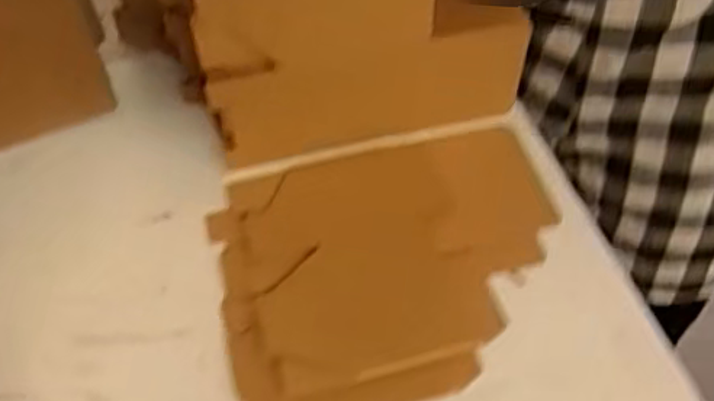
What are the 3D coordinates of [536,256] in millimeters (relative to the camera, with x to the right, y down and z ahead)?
(137, 43, 624)

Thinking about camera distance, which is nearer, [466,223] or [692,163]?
[466,223]

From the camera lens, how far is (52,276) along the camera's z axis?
62.4cm

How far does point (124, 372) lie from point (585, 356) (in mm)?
323

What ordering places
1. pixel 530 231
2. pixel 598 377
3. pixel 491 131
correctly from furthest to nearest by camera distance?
1. pixel 491 131
2. pixel 530 231
3. pixel 598 377

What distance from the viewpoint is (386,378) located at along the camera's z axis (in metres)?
0.553

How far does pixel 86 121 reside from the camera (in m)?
0.731

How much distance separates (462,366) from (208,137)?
0.309 meters

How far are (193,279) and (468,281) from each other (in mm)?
206

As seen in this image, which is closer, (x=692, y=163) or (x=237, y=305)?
(x=237, y=305)

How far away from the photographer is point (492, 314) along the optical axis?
1.931 ft

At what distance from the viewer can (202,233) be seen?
0.649m

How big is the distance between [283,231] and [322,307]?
2.98 inches

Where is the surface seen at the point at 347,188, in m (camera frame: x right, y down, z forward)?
(-0.007, -0.010, 0.660)

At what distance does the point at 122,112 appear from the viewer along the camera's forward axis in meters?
0.737

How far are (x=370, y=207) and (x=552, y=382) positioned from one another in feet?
0.629

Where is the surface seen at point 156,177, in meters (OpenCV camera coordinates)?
(-0.169, -0.019, 0.692)

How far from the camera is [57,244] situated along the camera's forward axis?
2.115ft

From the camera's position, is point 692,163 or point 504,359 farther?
point 692,163

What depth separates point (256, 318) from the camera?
59.3cm

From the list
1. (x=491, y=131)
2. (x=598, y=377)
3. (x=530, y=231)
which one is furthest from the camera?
(x=491, y=131)

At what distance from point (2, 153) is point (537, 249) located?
45.9 cm

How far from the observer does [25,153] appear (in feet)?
2.338
